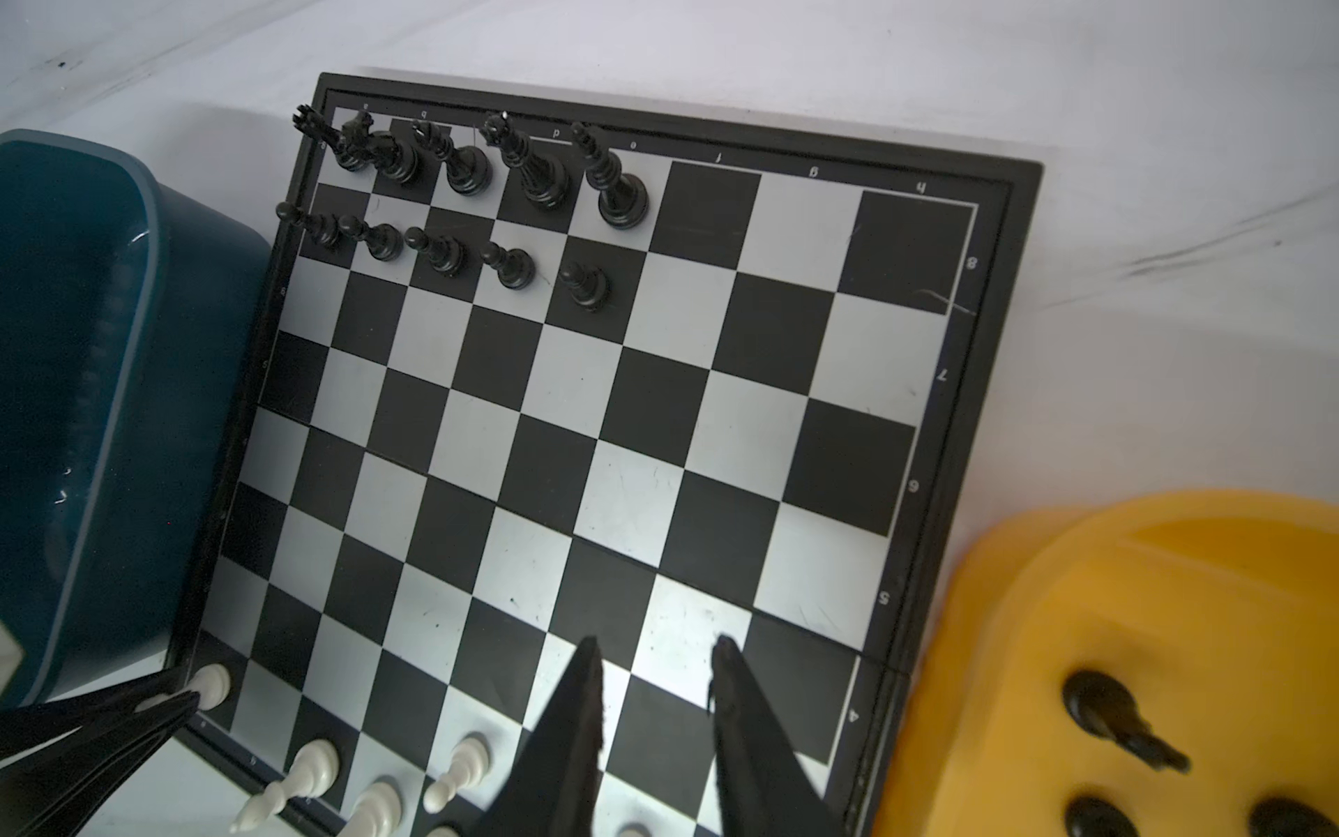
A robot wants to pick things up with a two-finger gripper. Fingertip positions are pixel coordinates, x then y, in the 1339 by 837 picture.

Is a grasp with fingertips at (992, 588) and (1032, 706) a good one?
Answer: No

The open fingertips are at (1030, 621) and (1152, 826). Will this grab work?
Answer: Yes

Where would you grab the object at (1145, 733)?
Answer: [[1084, 649], [1132, 777]]

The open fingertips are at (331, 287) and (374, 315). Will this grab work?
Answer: No

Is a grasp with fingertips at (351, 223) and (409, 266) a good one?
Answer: Yes

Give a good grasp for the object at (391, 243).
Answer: [[368, 279], [400, 204]]

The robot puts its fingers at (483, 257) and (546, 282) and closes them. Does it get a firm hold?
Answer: Yes

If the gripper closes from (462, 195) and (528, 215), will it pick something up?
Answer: No

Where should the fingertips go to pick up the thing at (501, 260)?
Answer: [[499, 301], [527, 235]]

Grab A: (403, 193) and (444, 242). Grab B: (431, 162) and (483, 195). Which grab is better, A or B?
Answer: B

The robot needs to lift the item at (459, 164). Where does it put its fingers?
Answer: [[443, 204], [490, 126]]

